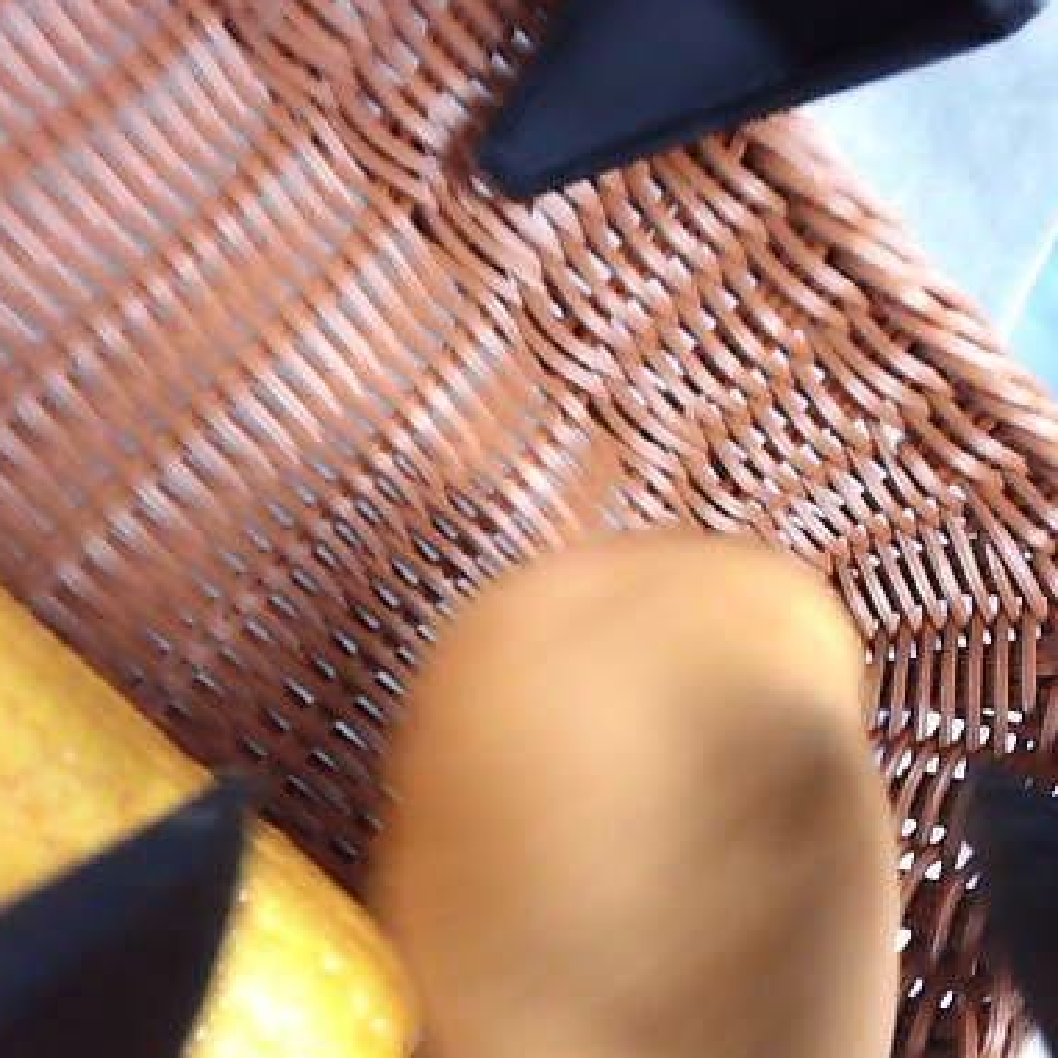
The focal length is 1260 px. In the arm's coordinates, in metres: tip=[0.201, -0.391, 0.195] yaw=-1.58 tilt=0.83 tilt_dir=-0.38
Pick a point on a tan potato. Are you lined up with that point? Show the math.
Tan potato: pixel (648, 884)
Going straight down, the gripper lands at: (477, 879)
Gap right in the image ≈ 0.020 m
Gap up in the image ≈ -0.002 m
Image right, in the arm's axes = (cos(yaw), sin(yaw)) = (cos(-1.58), sin(-1.58)) = (-0.009, -1.000)
Image up, in the arm's axes = (-sin(yaw), cos(yaw)) = (1.000, -0.009)
Move = gap right × image right + gap up × image up = 0.020 × (-0.009, -1.000) + (-0.002) × (1.000, -0.009) = (-0.002, -0.020) m
New position = tip + move = (0.201, -0.391) + (-0.002, -0.020) = (0.199, -0.411) m
Length of the move = √((-0.002)² + (-0.020)²) = 0.02010 m
Lined up (within 0.02 m)? 0.02010 ≥ 0.02, so no
